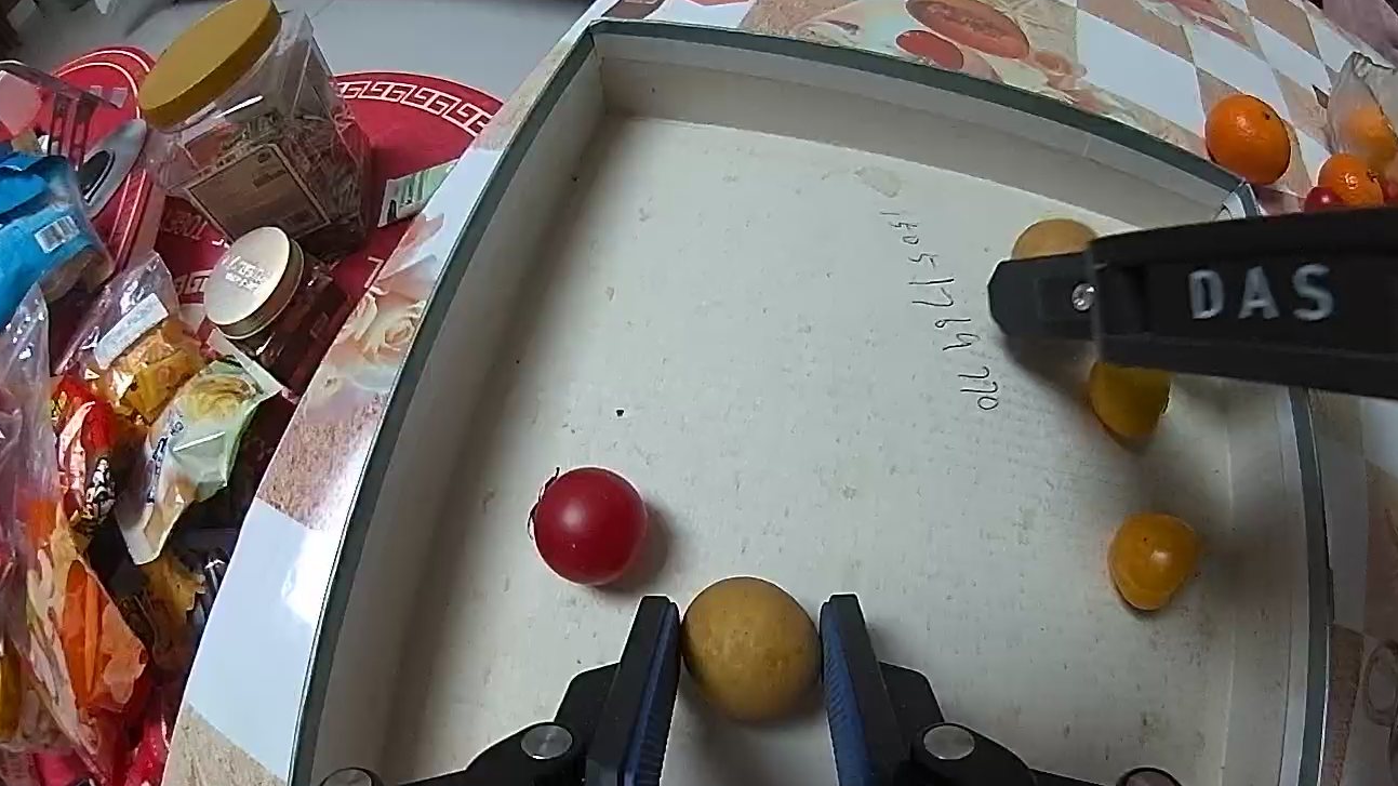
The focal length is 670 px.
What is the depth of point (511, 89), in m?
0.948
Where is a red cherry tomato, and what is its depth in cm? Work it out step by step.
Location: (588, 525)
Edge pixels: (537, 499), (645, 553)
Size in the image = sqrt((645 - 537)^2 + (553 - 499)^2) = 121 px
Real size ≈ 2.3 cm
Distance = focal length * real size / size in the image = 670 * 2.3 / 121 = 12.7 cm
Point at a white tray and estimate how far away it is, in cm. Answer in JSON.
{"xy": [852, 71], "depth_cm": 16.5}
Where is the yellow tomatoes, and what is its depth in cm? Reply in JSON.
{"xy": [1154, 558], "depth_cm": 12.7}
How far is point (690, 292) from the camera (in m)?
0.165
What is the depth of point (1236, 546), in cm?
14.8
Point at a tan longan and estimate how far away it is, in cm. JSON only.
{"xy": [749, 649], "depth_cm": 11.1}
